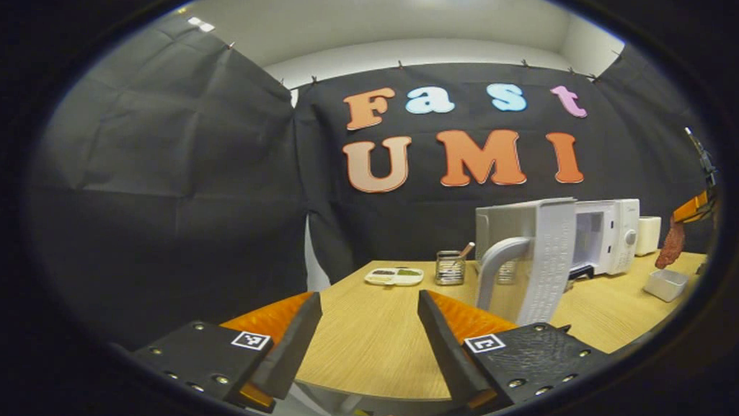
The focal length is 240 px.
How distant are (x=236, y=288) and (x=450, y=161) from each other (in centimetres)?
109.0

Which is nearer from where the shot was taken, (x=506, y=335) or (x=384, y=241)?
(x=506, y=335)

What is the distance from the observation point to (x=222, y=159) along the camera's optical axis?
0.743 m

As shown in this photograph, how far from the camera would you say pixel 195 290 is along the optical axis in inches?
22.52

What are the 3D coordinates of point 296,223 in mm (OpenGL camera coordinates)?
(-381, -95, -1160)

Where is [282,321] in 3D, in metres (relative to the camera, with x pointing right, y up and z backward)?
(-0.046, -0.069, -0.103)

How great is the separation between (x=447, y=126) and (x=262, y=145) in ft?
2.914

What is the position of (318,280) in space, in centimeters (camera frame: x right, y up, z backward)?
(-29.9, -48.2, -127.0)

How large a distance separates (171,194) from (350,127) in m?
0.944

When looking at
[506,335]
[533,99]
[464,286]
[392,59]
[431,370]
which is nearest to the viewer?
[506,335]

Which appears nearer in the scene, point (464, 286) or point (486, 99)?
point (464, 286)

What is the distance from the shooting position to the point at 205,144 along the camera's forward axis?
66.0 cm

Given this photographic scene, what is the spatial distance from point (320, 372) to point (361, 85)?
1465mm

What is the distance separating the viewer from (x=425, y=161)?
3.334ft

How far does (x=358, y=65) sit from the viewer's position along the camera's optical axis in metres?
1.388

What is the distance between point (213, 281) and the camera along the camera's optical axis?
655 mm

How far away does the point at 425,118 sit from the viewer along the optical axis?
1.046 meters

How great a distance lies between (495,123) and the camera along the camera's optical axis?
89.4 cm

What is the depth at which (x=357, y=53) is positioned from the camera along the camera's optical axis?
140.4 cm

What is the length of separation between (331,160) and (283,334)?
1201 millimetres

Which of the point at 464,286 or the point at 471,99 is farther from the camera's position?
the point at 471,99

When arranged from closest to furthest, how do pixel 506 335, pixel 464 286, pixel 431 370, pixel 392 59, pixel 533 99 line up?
pixel 506 335 < pixel 431 370 < pixel 464 286 < pixel 533 99 < pixel 392 59

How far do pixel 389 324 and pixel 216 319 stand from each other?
0.698 metres
